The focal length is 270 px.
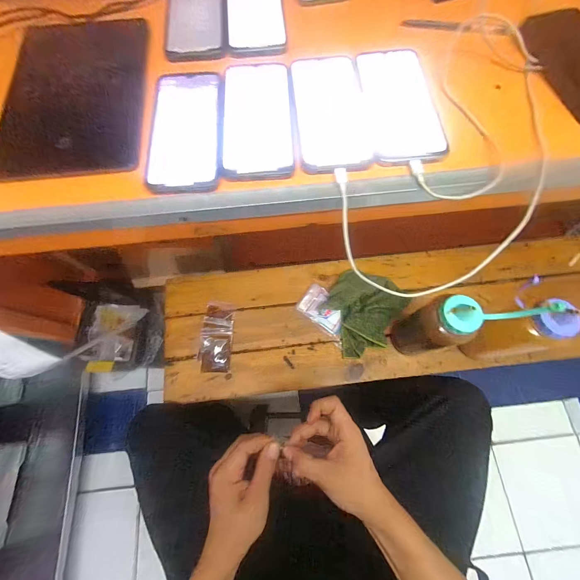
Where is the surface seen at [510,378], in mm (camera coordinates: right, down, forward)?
(861, 344, 1069)

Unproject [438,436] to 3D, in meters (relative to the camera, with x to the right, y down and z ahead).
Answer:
(0.277, 0.272, 0.510)

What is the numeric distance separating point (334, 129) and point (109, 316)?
0.818m

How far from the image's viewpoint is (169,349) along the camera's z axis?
23.90 inches

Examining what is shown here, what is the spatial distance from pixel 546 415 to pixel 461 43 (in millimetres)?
1239

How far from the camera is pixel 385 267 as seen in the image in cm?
70.0

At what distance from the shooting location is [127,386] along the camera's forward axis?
3.757 ft

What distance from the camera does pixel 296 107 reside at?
0.319 metres

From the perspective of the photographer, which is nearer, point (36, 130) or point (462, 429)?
point (36, 130)

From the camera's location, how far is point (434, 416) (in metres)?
0.522

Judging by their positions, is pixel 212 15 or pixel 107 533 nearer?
pixel 212 15

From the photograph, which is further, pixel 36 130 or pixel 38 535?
pixel 38 535

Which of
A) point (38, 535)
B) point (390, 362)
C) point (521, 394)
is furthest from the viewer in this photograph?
point (521, 394)

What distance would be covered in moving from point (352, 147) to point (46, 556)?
1389mm

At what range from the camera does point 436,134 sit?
1.000 feet

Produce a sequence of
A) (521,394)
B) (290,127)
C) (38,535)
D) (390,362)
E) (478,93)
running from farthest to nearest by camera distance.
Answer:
(521,394), (38,535), (390,362), (478,93), (290,127)

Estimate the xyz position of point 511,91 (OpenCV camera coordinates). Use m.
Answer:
(0.266, -0.238, 0.329)

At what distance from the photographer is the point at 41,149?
347 mm

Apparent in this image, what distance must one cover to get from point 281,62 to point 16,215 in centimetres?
34.6

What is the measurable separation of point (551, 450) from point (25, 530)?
1.752 meters

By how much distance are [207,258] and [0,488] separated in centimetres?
88.5

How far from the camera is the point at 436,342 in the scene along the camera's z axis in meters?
0.465

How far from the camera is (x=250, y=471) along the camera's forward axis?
0.315m
